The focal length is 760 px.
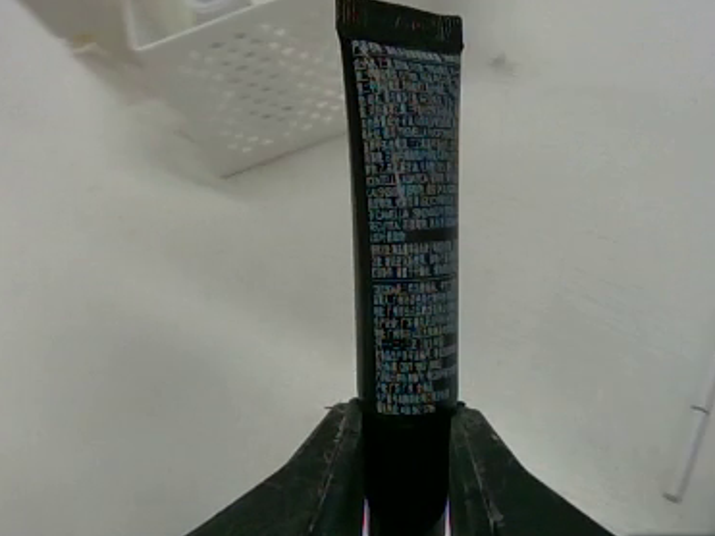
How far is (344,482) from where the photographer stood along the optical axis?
3.95 inches

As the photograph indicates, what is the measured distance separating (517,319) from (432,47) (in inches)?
9.33

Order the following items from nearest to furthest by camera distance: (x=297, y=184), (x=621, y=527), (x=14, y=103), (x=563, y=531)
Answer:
(x=563, y=531), (x=621, y=527), (x=297, y=184), (x=14, y=103)

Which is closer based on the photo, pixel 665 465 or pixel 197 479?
pixel 665 465

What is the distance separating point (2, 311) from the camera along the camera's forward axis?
42.9cm

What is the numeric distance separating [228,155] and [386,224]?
0.31m

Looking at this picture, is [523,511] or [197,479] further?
[197,479]

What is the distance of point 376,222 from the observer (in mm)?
128

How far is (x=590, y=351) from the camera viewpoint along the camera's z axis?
335mm

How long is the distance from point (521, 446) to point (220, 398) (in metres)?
0.15

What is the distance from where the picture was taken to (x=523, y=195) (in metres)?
0.38

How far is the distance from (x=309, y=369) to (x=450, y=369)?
9.32 inches

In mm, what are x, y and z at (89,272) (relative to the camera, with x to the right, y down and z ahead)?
(-147, 3, 427)

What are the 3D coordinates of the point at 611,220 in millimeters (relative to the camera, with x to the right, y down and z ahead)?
(124, -23, 364)

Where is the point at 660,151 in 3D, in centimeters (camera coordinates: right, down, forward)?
(15.2, -5.8, 37.5)

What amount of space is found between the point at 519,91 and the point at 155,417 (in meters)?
0.26

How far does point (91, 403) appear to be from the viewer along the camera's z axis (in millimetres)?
387

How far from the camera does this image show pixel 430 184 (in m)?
0.13

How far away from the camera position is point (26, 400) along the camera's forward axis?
1.303ft

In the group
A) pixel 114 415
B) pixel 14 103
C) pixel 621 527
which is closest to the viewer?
pixel 621 527

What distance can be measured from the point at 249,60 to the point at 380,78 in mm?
264

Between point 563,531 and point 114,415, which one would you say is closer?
point 563,531

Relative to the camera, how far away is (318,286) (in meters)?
0.39
